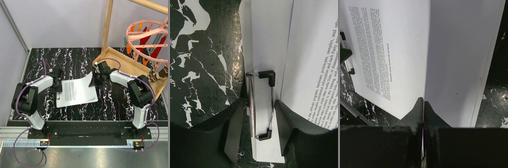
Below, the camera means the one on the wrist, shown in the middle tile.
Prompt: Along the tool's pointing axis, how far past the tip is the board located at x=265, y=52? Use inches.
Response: approximately 0.7 inches

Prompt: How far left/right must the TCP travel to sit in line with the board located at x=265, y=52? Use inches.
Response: 0.2 inches to the right

